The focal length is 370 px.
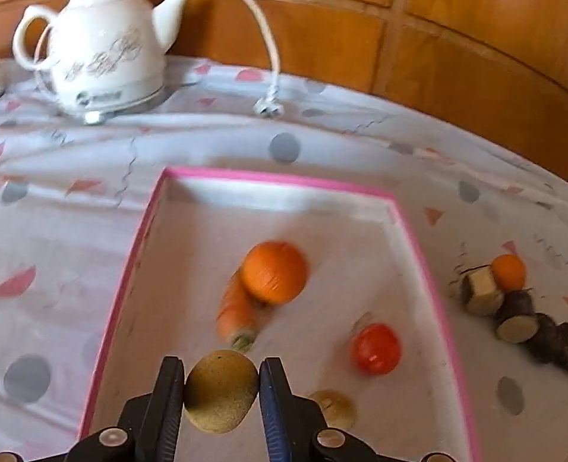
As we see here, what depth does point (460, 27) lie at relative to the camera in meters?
0.404

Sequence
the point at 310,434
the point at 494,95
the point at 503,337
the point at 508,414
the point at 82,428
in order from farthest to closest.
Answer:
1. the point at 494,95
2. the point at 503,337
3. the point at 508,414
4. the point at 82,428
5. the point at 310,434

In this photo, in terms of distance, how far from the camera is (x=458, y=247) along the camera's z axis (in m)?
0.323

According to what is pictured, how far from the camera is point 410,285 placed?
24.9cm

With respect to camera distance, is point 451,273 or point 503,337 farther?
point 451,273

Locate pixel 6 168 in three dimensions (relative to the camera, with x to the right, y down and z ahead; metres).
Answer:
(-0.281, -0.075, 0.295)

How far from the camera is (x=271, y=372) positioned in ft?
0.332

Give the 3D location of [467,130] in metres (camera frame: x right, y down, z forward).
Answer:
(0.286, -0.158, 0.498)

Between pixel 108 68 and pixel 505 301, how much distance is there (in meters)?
0.452

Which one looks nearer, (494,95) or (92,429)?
(92,429)

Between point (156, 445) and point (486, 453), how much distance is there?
210 mm

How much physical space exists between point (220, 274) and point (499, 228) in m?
0.325

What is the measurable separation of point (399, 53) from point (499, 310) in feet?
1.202

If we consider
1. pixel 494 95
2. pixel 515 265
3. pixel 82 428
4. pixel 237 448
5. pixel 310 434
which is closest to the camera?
pixel 310 434

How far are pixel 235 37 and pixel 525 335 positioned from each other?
49.3cm

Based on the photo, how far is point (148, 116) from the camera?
1.228 ft

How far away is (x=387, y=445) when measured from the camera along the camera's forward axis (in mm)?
167

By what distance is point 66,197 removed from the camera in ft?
0.900

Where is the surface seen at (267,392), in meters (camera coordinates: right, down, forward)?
(-0.004, 0.045, 0.096)

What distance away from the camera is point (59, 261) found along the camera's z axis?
223mm

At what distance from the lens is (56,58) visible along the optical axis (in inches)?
13.29

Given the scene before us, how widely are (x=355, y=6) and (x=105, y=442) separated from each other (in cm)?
52.5
